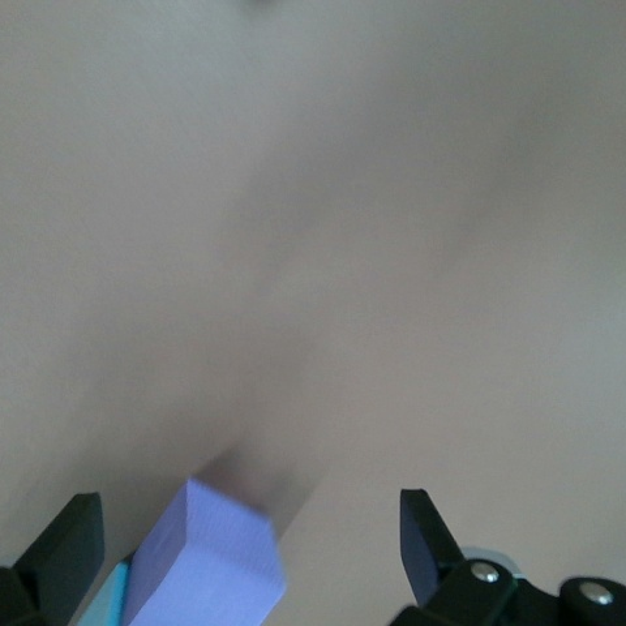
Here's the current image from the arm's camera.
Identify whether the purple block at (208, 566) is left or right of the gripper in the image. left
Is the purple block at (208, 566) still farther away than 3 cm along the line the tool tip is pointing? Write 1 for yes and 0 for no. 1
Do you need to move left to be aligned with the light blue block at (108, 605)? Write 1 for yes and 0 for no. 1
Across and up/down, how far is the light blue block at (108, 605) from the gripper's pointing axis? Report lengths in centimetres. left by 8.3; down by 10.8
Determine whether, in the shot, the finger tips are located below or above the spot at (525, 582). above
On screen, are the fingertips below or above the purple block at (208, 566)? above
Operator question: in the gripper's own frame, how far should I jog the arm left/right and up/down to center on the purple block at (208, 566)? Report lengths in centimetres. left by 2.5; down by 6.9
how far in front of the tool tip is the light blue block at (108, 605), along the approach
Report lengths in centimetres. 9.3
